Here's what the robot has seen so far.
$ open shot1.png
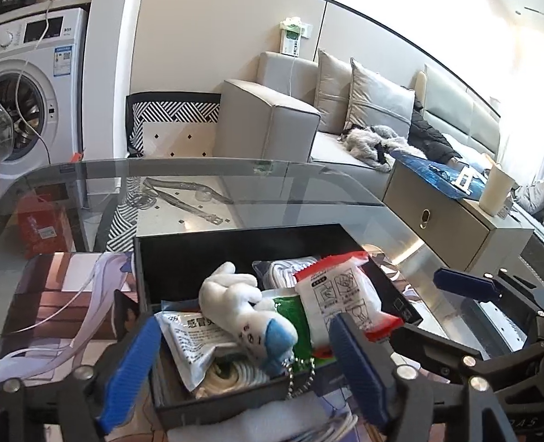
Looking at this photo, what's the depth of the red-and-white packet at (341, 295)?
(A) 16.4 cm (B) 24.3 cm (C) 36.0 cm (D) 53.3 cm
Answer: (A) 16.4 cm
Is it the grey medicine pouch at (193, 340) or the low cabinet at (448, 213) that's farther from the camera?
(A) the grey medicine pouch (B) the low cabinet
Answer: (B) the low cabinet
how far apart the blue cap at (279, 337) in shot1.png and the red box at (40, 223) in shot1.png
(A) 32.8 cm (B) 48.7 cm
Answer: (A) 32.8 cm
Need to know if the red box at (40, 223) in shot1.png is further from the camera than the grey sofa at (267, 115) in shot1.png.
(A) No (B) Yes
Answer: (A) No
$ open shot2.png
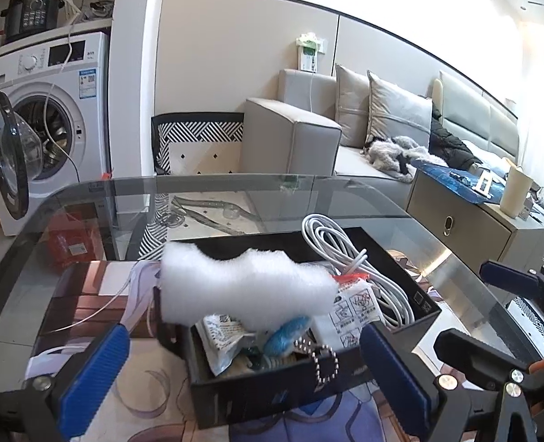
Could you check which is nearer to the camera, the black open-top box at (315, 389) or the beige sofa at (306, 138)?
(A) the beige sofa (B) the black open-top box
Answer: (B) the black open-top box
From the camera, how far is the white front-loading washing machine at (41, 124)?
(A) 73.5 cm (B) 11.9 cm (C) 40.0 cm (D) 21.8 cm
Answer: (A) 73.5 cm
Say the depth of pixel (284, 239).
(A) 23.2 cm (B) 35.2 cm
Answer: (A) 23.2 cm
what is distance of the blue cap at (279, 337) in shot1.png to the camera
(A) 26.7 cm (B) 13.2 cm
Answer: (B) 13.2 cm
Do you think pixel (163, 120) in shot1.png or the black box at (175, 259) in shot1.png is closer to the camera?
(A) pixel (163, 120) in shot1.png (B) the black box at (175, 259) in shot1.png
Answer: (B) the black box at (175, 259) in shot1.png
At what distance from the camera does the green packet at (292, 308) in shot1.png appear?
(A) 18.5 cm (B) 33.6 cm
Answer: (A) 18.5 cm
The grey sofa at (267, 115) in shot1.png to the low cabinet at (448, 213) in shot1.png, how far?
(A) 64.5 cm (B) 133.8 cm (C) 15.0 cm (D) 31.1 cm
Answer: (A) 64.5 cm
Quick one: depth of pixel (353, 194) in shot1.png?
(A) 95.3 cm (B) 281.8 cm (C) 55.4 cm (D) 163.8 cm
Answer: (C) 55.4 cm
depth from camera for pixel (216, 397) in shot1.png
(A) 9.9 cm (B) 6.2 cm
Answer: (A) 9.9 cm
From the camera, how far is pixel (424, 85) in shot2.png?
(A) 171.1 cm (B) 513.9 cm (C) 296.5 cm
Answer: (A) 171.1 cm
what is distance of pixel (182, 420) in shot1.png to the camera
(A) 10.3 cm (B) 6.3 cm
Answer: (A) 10.3 cm
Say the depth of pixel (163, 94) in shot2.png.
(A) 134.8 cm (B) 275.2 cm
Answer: (A) 134.8 cm
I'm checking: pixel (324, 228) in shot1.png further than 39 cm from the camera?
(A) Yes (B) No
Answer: (B) No
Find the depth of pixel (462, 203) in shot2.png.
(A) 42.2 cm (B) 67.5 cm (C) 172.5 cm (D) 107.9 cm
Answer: (B) 67.5 cm
